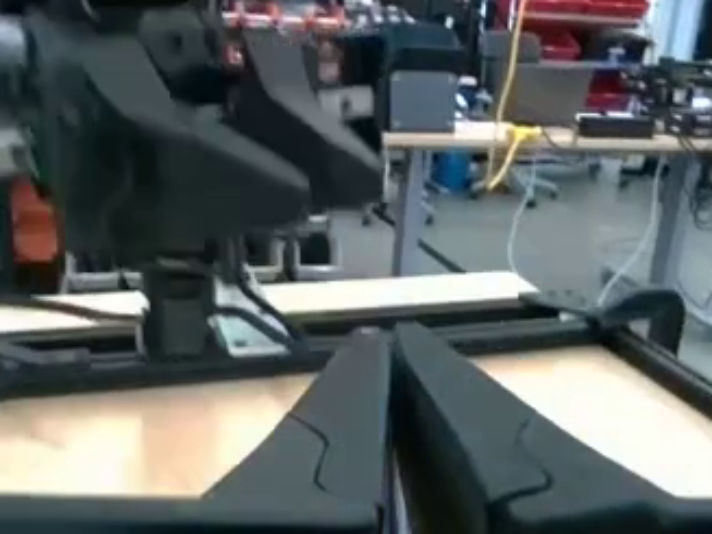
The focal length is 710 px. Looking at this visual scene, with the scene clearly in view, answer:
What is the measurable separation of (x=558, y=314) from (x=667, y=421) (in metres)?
0.151

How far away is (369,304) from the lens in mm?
638

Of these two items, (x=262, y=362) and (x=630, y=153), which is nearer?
(x=262, y=362)

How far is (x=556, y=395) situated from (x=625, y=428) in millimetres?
53

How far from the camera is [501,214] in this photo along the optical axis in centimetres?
400.3

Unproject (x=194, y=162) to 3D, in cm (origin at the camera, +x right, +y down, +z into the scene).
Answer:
(-4.0, -2.6, 17.4)

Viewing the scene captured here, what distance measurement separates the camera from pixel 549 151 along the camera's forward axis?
2.176 meters

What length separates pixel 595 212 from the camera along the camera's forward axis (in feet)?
13.445

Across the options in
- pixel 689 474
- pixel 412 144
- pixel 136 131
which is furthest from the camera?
pixel 412 144

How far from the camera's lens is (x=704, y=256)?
3552mm

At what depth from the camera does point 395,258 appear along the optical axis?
101.82 inches

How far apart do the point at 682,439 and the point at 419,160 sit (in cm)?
193.4

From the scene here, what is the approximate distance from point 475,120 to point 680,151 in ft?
2.266

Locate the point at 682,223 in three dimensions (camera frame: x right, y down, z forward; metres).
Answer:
(1.279, -0.175, 2.861)

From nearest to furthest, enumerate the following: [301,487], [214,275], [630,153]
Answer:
[301,487] → [214,275] → [630,153]

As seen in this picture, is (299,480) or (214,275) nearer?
(299,480)

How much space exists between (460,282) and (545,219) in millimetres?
3299

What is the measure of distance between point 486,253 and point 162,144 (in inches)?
126.86

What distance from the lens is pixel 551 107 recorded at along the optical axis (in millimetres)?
2332

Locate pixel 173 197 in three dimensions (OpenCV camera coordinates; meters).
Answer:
(-0.047, -0.018, 0.180)

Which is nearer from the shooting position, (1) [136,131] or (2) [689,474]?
(1) [136,131]

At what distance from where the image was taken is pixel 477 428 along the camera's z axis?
7.3 cm

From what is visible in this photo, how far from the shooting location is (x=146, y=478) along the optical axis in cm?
40.6
